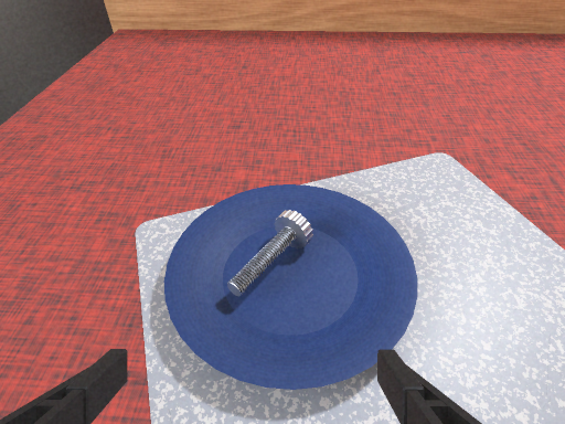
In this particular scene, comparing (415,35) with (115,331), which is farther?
(415,35)

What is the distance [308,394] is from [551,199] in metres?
0.27

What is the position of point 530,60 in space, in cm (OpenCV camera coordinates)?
(36.0, -22.1, 53.4)

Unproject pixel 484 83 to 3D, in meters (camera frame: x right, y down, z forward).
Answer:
(0.264, -0.168, 0.479)

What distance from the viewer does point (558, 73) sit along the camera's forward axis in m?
0.50

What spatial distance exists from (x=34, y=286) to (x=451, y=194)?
0.33m

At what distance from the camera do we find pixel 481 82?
482 mm

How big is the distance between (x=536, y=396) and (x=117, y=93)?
50.9 centimetres

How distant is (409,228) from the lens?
289 millimetres

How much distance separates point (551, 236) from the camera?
281 mm

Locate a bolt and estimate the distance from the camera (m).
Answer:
(288, 234), 0.253 m

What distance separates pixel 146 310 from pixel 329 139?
24.5cm

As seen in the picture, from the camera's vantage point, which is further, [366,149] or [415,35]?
[415,35]

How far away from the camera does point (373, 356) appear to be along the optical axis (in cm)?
19.8

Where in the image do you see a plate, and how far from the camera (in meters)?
(299,297), 0.239 meters

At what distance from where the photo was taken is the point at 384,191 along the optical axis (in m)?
0.32

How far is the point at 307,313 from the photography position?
0.23 m

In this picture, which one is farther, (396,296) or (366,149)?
(366,149)

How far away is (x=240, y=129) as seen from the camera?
40.2 centimetres
